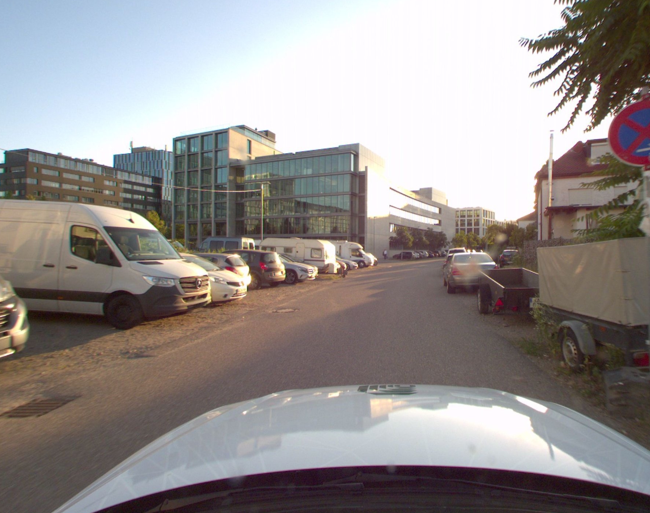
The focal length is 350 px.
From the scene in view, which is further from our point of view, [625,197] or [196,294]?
[196,294]

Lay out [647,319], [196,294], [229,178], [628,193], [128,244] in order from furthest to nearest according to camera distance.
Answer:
[229,178] → [128,244] → [196,294] → [628,193] → [647,319]

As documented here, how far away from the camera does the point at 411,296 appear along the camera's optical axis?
1198 centimetres

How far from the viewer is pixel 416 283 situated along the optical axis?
1699cm

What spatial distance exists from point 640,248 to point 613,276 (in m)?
0.41

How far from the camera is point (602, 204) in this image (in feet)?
14.4

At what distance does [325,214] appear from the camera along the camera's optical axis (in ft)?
202

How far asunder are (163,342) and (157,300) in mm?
1239

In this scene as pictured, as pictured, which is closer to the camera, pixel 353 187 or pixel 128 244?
pixel 128 244

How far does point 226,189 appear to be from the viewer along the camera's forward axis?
240 ft

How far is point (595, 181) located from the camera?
354cm

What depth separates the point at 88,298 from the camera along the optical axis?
8.08m

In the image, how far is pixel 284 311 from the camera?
991cm

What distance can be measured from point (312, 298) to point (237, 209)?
65.7 metres

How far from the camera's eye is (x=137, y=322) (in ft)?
26.1

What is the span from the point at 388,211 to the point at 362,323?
61.1 meters

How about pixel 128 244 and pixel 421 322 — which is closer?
pixel 421 322

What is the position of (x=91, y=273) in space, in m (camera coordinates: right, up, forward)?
(-4.60, -0.33, 8.06)

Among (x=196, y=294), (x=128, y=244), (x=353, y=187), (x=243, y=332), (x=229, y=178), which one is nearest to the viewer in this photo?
(x=243, y=332)

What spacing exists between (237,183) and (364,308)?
6910 centimetres

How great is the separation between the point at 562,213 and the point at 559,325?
18658 millimetres

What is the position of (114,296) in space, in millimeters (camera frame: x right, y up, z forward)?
(-4216, -816, 8106)

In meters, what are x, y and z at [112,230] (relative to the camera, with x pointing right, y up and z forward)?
(-4.34, 0.54, 8.23)
